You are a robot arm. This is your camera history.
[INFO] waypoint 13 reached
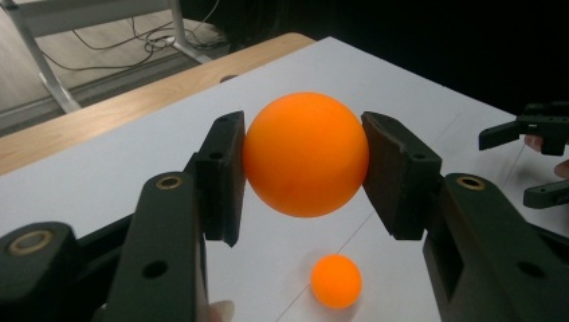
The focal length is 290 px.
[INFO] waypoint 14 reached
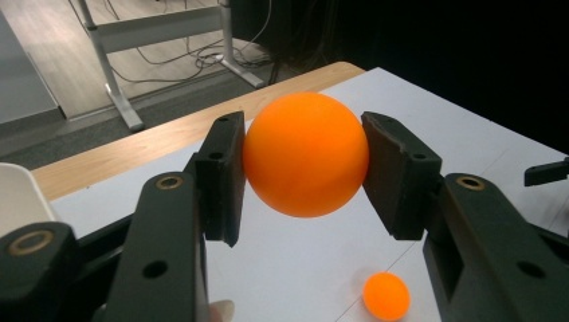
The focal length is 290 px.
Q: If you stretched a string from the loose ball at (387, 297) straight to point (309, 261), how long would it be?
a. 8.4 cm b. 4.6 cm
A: a. 8.4 cm
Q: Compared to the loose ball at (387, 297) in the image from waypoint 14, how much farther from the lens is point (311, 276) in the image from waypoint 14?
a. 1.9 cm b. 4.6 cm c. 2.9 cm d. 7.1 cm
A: b. 4.6 cm
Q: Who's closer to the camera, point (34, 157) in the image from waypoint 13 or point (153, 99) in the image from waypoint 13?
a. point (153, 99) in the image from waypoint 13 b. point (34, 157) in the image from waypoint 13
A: b. point (34, 157) in the image from waypoint 13
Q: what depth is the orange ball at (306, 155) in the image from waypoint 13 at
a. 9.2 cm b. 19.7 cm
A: a. 9.2 cm
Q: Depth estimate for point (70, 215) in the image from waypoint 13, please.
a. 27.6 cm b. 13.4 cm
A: a. 27.6 cm
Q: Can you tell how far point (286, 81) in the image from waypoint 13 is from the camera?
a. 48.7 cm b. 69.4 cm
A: a. 48.7 cm
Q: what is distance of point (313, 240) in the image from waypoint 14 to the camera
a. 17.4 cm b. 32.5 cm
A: b. 32.5 cm
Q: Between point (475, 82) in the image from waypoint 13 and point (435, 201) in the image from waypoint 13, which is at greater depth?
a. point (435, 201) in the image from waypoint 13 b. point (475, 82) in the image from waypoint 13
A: b. point (475, 82) in the image from waypoint 13
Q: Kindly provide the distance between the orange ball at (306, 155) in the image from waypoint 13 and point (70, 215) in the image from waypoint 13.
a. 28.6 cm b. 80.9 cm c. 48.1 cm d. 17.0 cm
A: a. 28.6 cm
